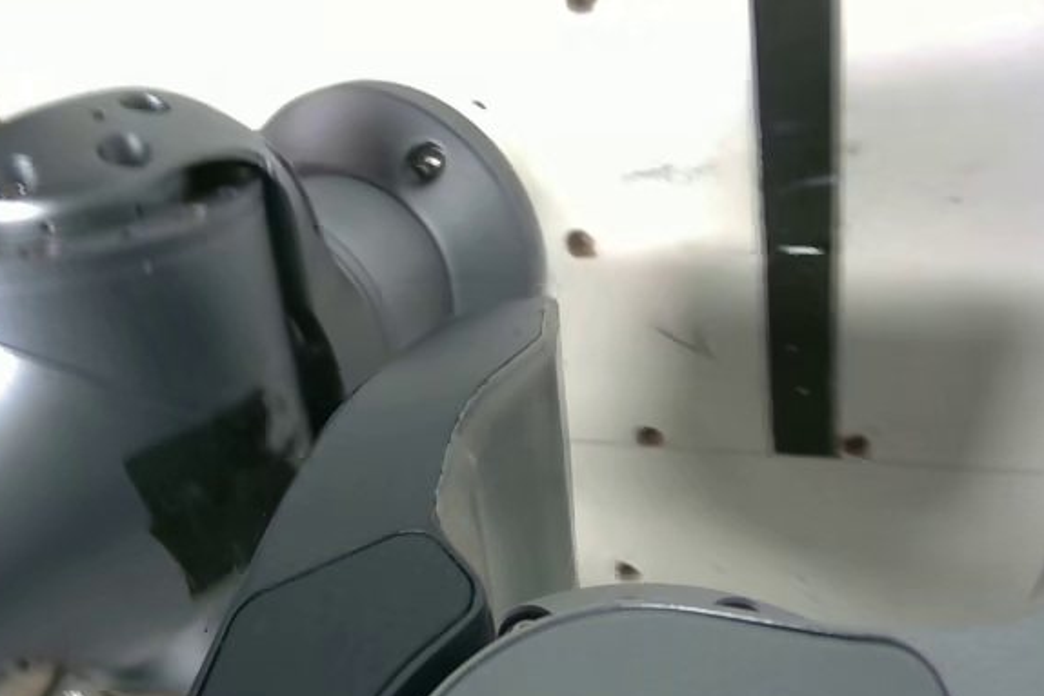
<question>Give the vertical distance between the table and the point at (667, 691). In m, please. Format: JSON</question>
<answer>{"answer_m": 0.156}</answer>
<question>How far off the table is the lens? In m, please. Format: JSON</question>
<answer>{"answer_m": 0.190}</answer>
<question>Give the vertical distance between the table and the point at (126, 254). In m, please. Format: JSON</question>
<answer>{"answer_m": 0.113}</answer>
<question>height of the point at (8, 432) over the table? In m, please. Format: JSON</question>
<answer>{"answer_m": 0.134}</answer>
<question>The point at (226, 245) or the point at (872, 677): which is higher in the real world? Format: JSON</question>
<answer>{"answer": "point at (872, 677)"}</answer>
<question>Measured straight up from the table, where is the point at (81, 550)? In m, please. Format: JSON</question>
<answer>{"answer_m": 0.136}</answer>
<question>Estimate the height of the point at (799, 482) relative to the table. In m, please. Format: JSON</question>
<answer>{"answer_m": 0.000}</answer>
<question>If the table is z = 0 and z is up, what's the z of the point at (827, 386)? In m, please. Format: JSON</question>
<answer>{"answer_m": 0.000}</answer>
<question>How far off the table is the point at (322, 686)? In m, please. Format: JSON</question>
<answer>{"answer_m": 0.161}</answer>
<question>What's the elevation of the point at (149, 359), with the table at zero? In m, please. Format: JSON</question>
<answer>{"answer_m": 0.115}</answer>
